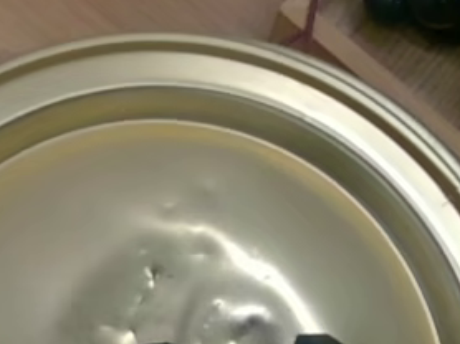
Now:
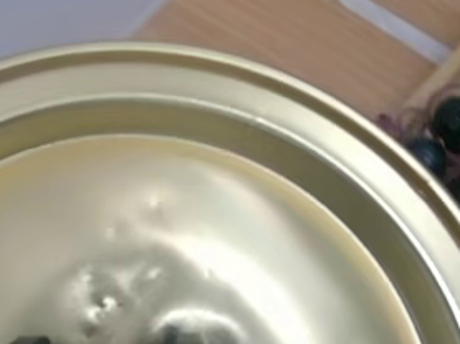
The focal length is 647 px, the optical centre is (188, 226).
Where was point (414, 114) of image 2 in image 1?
out of view
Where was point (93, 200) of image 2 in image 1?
out of view
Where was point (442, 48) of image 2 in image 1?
out of view
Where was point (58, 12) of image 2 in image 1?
out of view
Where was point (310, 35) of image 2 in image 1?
out of view
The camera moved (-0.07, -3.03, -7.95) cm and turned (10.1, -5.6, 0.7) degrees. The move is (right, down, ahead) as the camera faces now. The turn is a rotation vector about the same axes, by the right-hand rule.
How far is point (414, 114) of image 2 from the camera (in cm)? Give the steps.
Same point in image 1: out of view, so can't triangulate
Depth by eye ≈ 29.9 cm
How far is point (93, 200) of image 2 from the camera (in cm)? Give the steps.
Same point in image 1: out of view, so can't triangulate
Depth by eye ≈ 15.0 cm
